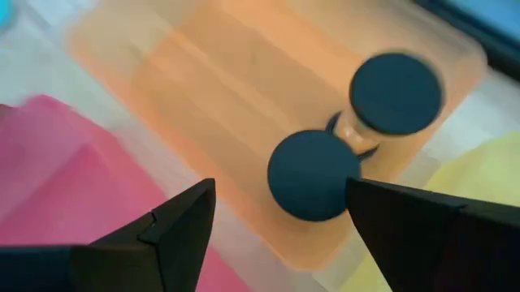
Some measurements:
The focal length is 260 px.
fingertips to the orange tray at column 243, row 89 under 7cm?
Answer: no
